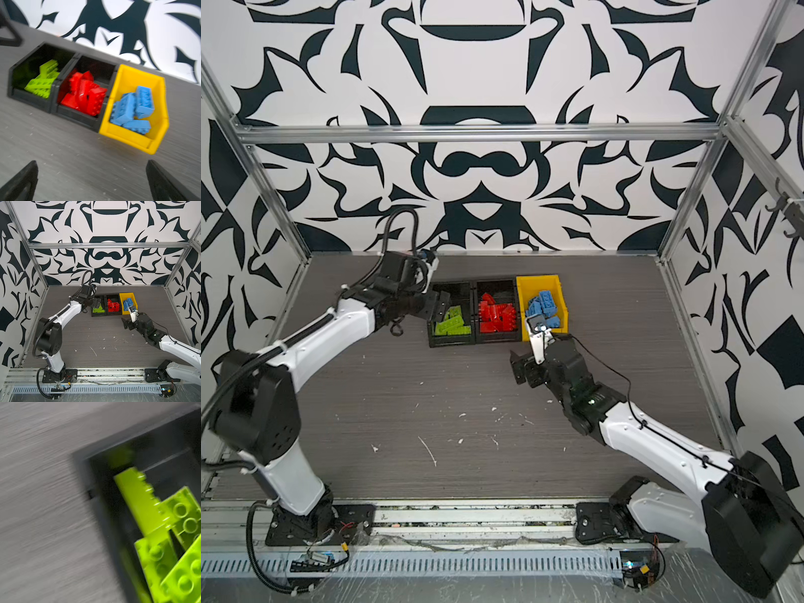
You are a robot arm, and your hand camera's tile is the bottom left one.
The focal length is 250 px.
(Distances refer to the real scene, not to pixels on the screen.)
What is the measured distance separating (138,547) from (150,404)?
162 mm

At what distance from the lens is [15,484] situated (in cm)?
30.0

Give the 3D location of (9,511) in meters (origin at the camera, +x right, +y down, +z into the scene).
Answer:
(-0.089, 0.008, 0.293)

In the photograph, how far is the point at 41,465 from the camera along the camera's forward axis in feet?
0.979

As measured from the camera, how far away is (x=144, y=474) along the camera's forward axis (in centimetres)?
26.2

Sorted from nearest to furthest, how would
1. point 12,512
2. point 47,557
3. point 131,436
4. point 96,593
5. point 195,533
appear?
point 131,436 → point 195,533 → point 96,593 → point 47,557 → point 12,512

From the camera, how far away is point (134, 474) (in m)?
0.234

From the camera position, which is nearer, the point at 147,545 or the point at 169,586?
the point at 169,586

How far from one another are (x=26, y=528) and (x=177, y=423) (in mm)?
185

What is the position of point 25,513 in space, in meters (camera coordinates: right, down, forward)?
(-0.073, 0.009, 0.289)

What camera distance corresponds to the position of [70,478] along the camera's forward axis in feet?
0.938

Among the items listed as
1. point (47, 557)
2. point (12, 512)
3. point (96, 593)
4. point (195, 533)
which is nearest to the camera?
point (195, 533)

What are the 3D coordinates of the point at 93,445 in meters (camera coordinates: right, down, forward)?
(-0.004, -0.042, 0.198)

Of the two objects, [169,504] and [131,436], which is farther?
[169,504]

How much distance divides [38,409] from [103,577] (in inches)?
7.89

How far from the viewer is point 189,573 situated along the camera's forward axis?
7.76 inches

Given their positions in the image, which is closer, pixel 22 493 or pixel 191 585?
pixel 191 585

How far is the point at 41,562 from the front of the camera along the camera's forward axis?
0.893 ft

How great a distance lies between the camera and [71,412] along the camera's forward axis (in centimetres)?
30.7

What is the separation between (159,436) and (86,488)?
7.5cm

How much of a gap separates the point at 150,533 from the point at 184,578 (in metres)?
0.048

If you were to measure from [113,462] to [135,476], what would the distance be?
0.097 ft

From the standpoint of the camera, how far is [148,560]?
0.222 metres
